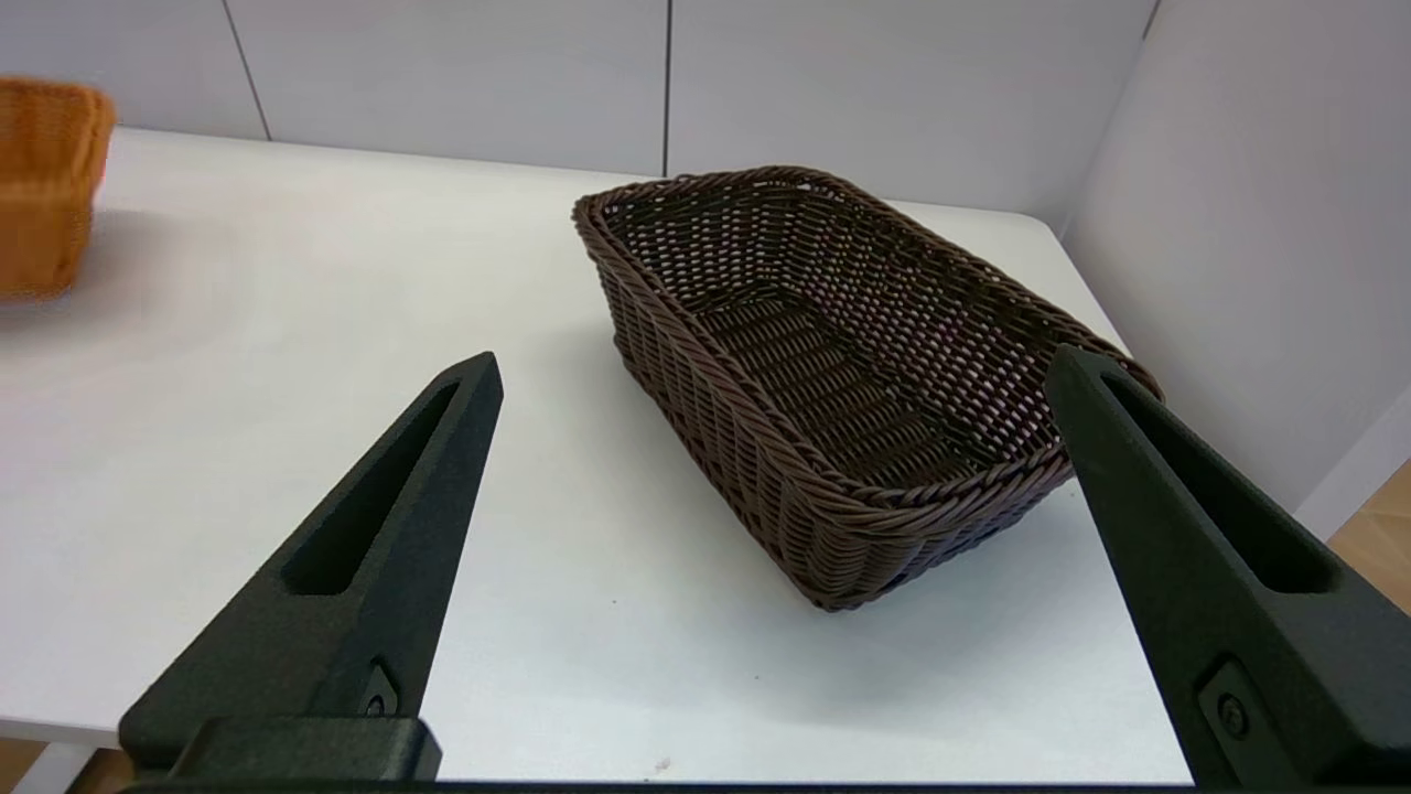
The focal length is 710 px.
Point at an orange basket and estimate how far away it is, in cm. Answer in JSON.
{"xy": [45, 199], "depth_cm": 43.9}
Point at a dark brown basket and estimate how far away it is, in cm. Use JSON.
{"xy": [839, 364], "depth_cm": 45.3}
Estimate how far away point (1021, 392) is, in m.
0.38
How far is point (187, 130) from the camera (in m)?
0.69
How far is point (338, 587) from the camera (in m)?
0.08
